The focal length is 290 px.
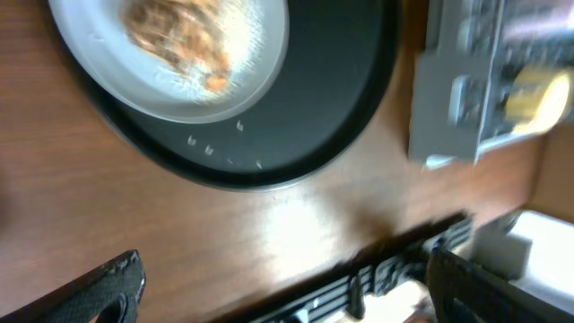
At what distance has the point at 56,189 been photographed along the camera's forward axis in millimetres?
246

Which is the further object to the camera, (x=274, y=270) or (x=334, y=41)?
(x=274, y=270)

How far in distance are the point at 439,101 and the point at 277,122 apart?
0.828 ft

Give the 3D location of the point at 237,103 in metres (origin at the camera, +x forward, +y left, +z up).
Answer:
(0.304, 0.053, 0.061)

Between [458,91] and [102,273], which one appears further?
[458,91]

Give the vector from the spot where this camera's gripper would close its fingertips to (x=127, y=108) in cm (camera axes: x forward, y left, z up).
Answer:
(15.8, 13.9, 8.1)

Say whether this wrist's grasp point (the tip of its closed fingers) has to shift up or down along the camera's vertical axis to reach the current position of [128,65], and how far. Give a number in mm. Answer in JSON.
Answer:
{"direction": "up", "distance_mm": 114}

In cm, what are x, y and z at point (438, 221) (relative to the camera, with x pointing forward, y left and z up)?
(59.8, -31.0, -12.1)

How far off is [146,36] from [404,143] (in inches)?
15.55

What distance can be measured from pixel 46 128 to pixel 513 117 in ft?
2.153

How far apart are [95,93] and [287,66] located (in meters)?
0.189

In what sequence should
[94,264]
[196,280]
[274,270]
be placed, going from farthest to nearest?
[274,270]
[196,280]
[94,264]

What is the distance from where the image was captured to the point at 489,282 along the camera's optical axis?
0.069 meters

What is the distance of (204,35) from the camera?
26.5 cm

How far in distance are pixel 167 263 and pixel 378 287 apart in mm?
347

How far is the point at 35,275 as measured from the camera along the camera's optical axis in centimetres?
25.2

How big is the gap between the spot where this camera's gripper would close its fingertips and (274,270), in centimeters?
32.2

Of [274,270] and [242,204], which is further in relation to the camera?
[274,270]

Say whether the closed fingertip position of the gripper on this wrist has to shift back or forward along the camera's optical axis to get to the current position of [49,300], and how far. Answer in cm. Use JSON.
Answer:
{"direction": "back", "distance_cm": 3.2}

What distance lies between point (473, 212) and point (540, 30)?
39.3 centimetres

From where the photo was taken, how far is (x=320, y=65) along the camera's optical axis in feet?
1.155

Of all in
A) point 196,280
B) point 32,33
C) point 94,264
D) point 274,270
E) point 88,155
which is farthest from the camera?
point 274,270

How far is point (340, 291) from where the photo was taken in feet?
1.501

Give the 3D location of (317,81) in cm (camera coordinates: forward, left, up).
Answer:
(35.5, -3.6, 9.9)

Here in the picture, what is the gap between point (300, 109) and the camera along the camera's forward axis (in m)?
0.351

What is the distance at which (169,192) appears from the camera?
297mm

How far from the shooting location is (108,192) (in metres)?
0.267
